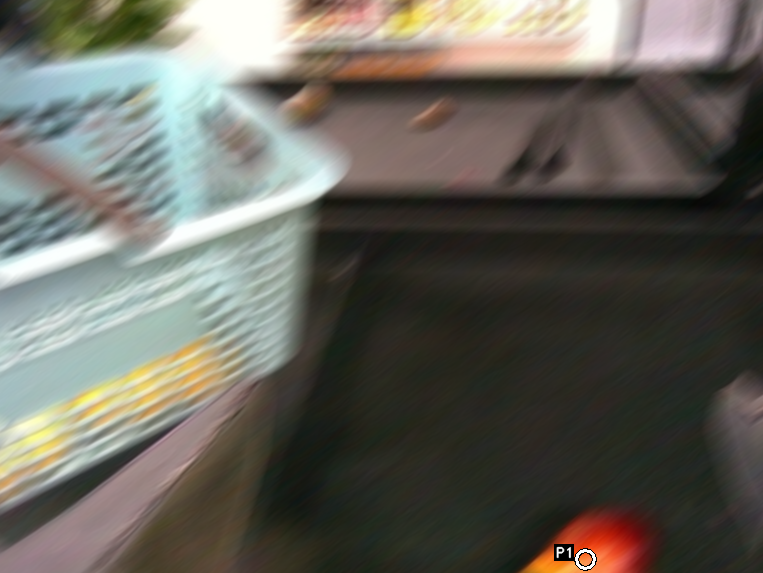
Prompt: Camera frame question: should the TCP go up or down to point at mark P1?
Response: Down.

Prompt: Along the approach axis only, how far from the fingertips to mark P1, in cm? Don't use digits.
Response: Eighteen centimetres.

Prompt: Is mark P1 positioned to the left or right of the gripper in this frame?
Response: Right.

